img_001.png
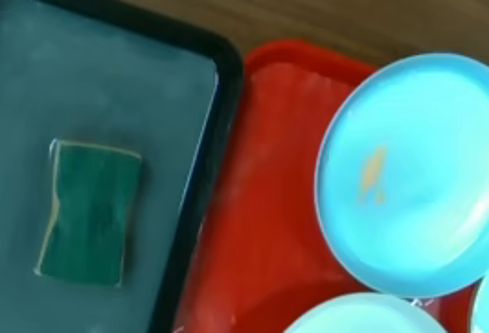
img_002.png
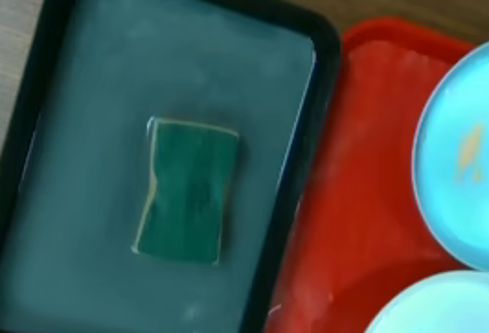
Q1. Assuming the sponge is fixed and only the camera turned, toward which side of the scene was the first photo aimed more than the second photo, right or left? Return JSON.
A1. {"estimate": "right"}

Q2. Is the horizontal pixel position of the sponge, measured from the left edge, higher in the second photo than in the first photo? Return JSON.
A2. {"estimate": "yes"}

